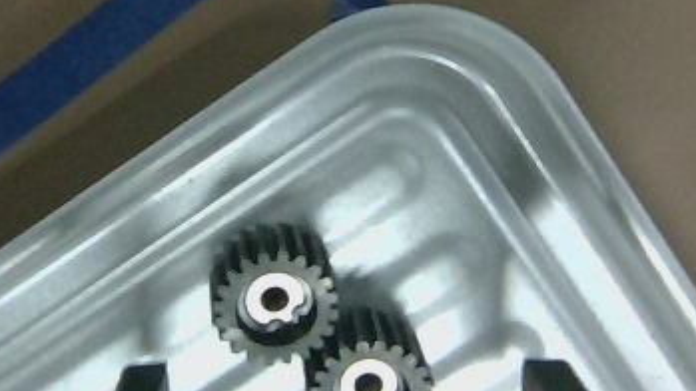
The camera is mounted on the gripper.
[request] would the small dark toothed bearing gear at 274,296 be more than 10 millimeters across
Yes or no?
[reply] yes
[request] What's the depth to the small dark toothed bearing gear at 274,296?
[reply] 6 inches
